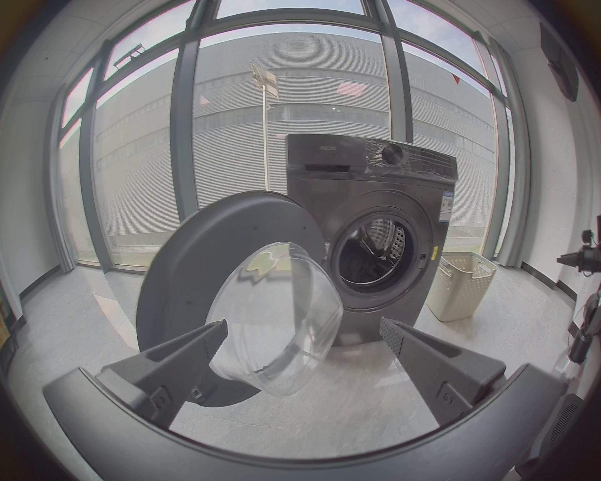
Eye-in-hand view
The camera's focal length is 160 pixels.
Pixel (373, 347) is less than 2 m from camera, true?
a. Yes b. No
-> a
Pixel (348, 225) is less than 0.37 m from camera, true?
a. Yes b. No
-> b
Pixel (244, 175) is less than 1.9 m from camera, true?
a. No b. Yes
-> b
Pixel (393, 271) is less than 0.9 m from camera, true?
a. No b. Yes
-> b
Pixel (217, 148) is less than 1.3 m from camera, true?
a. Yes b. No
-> a
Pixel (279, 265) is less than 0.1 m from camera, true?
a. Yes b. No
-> b
